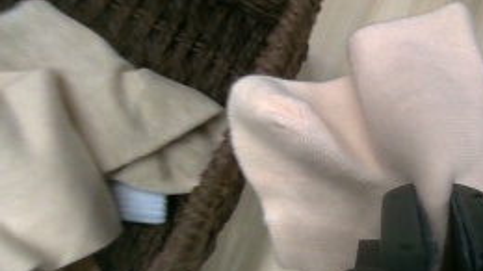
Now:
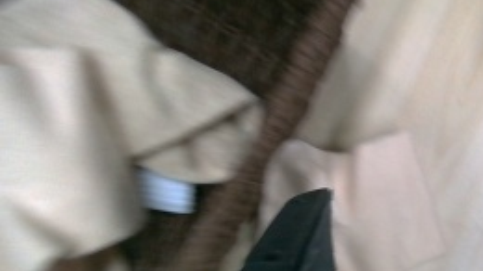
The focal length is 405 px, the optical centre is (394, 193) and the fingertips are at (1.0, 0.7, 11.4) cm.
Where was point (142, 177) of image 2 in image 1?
[117, 191]
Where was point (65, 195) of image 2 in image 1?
[41, 210]
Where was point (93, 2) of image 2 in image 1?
[62, 26]
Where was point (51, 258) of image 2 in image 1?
out of view
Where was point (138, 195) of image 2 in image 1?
[114, 208]
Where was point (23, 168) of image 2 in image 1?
[0, 186]
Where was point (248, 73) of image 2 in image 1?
[215, 86]
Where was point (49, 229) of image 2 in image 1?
[28, 243]
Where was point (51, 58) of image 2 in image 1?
[19, 80]
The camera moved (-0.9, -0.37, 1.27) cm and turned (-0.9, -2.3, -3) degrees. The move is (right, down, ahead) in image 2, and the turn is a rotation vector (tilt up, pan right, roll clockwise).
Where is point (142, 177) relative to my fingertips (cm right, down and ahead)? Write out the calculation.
Match in image 1: (117, 191)
Lens distortion: small
With the camera's turn undone = (117, 191) rotated by (0.9, 2.3, 3) degrees = (141, 171)
Parallax in y = 171 - 177 = -6 px, too small to triangulate
Depth ≈ 19.2 cm
Right of the camera ≈ -12.1 cm
Down from the camera ≈ -0.8 cm
From the fingertips = (right, down, depth) - fingertips = (-12.1, -0.8, 19.2) - (1.0, 0.7, 11.4) = (-13.1, -1.5, 7.8) cm
Between the fingers? no
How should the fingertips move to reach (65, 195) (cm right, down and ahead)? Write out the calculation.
Match in image 1: (41, 210)
Lens distortion: small
With the camera's turn undone = (41, 210) rotated by (0.9, 2.3, 3) degrees = (68, 186)
Parallax in y = 186 - 195 = -9 px, too small to triangulate
Depth ≈ 15.6 cm
Right of the camera = (x - centre x) · depth / focal length = (65 - 394) · 15.6 / 405 = -12.7 cm
Down from the camera = (y - centre y) · depth / focal length = (195 - 193) · 15.6 / 405 = 0.1 cm
From the fingertips = (right, down, depth) - fingertips = (-12.7, 0.1, 15.6) - (1.0, 0.7, 11.4) = (-13.7, -0.6, 4.2) cm
Between the fingers? no
